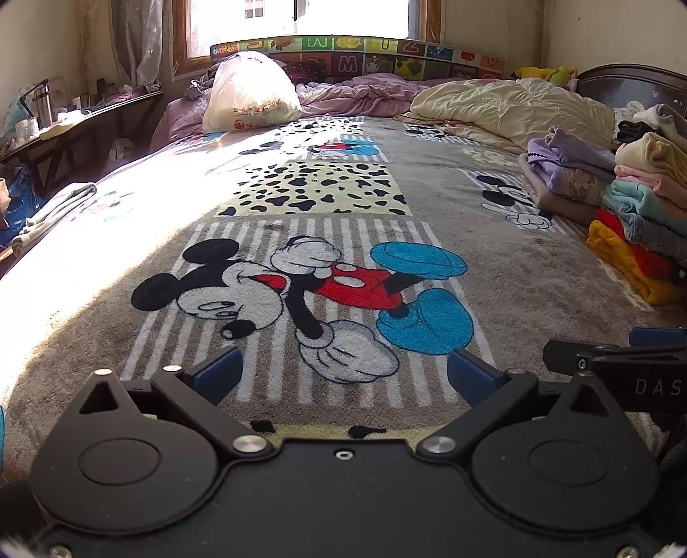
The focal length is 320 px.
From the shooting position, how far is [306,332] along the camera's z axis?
27.9 centimetres

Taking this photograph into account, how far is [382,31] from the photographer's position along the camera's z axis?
1430 millimetres

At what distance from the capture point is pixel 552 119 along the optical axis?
2.591 ft

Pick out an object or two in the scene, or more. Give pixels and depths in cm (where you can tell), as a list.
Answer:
- dark side table (82,125)
- bunched pink sheet (365,92): 123.9 cm
- pale folded towel (56,206)
- stuffed white plastic bag (249,92): 101.2 cm
- big grey Mickey Mouse blanket (494,275): 35.4 cm
- colourful alphabet headboard (352,54): 142.5 cm

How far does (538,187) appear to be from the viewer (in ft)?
1.735

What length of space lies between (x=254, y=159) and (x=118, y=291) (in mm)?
502

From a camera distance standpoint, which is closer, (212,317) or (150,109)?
(212,317)

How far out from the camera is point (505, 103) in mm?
877

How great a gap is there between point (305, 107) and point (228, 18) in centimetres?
92.1

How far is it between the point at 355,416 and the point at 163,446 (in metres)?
0.182

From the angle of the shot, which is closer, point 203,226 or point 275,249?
point 275,249

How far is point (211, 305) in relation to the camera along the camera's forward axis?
0.988 feet

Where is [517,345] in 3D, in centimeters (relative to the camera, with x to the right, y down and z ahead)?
(16.4, 6.6, 26.9)

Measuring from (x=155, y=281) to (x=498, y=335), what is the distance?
37.7 cm

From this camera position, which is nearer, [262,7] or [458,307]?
[458,307]

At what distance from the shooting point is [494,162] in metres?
0.744

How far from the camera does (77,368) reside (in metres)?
0.219

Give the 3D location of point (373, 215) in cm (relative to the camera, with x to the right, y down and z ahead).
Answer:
(4.2, -8.9, 46.3)
